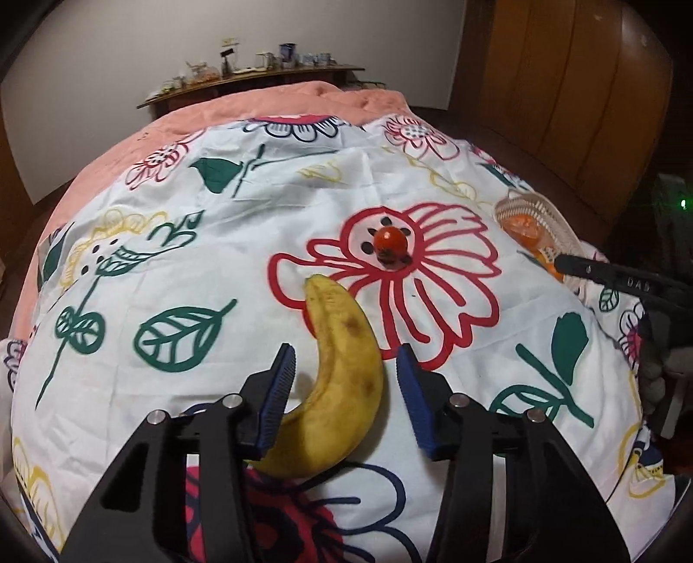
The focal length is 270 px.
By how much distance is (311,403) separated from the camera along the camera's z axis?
107 millimetres

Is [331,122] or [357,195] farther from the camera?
[331,122]

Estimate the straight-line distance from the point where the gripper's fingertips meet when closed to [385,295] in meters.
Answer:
0.067

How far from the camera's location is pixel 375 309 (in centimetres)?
17.2

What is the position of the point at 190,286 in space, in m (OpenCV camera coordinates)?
(-0.102, 0.002, 0.156)

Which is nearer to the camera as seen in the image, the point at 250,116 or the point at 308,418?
the point at 308,418

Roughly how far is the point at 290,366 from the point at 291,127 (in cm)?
42.8

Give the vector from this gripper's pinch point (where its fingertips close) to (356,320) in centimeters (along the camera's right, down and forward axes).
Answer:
(0.7, -1.6, 0.5)

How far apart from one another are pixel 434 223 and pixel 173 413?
249 millimetres

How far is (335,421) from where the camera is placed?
100mm

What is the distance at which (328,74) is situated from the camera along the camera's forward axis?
1827 mm

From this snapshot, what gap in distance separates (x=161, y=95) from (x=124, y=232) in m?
2.348

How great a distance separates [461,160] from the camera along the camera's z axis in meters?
0.463

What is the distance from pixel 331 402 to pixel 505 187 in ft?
1.714

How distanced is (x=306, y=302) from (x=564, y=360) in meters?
0.179

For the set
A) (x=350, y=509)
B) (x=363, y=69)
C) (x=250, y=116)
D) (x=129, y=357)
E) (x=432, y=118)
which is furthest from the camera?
(x=432, y=118)

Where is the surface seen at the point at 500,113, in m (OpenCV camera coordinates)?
(1.276, -1.392, 1.561)

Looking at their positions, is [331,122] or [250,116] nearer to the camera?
[331,122]

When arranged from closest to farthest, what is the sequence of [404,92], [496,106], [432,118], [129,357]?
[129,357]
[496,106]
[404,92]
[432,118]

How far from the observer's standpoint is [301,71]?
5.617ft

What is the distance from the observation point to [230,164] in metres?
0.370

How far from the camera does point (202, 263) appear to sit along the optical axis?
17.4 cm

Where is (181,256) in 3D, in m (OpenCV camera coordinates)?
(-0.121, -0.021, 0.173)

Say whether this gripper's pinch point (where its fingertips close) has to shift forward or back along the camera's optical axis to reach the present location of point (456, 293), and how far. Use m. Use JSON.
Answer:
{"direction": "forward", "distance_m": 0.047}

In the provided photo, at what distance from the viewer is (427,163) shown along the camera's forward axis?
46.8cm

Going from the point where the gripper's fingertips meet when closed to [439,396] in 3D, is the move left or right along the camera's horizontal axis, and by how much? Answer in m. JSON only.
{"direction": "right", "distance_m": 0.033}

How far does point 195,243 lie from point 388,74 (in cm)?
322.7
